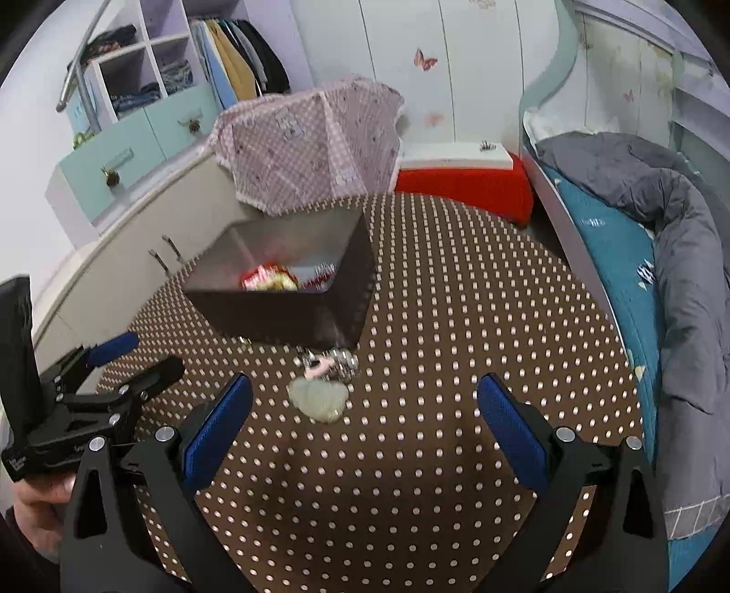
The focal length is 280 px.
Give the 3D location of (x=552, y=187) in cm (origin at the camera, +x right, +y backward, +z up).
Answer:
(73.8, -86.4, 43.0)

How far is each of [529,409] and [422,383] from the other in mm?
107

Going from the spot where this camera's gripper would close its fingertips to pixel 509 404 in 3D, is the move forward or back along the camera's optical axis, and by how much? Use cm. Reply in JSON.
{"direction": "back", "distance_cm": 4.7}

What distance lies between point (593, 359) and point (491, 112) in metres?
1.518

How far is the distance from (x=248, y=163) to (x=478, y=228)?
3.179 feet

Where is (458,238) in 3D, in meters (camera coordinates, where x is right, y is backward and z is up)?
(0.095, -0.269, 0.060)

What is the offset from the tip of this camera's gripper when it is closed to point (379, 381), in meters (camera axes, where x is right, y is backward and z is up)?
(0.010, -0.057, -0.021)

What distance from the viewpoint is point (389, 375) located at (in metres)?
0.188

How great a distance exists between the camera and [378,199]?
0.353m

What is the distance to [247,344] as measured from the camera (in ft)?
0.764

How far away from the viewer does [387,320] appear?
0.724 ft

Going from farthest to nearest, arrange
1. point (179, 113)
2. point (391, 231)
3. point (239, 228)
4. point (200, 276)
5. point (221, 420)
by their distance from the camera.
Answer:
point (179, 113) → point (391, 231) → point (239, 228) → point (200, 276) → point (221, 420)

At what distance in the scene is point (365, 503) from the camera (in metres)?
0.131

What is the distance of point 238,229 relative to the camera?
258mm

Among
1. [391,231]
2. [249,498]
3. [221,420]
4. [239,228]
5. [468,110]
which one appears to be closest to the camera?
[221,420]

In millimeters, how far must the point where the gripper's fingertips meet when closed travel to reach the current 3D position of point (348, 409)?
61

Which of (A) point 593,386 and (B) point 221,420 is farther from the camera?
(A) point 593,386

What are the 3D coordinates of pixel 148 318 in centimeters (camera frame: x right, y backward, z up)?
(-29.1, -29.7, -2.8)

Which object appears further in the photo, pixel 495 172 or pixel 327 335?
pixel 495 172

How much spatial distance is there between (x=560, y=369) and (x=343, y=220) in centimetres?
20.6

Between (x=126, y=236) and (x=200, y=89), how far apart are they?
0.700 m

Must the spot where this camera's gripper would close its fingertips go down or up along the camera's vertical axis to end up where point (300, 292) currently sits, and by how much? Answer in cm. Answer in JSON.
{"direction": "up", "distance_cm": 3.9}

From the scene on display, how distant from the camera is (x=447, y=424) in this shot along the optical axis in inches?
6.13

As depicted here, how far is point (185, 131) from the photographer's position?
2.517ft

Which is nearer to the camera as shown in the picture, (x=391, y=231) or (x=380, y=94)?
(x=391, y=231)

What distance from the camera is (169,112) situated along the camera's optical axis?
0.670 metres

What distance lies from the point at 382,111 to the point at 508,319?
1214 mm
